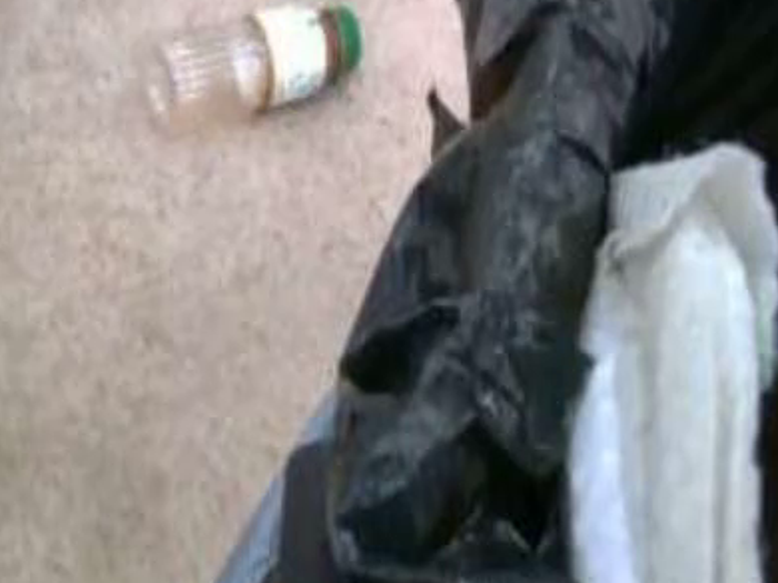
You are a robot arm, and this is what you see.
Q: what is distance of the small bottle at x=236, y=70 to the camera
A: The depth is 70.4 cm.
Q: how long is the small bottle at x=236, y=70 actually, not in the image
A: 16.3 cm or so.
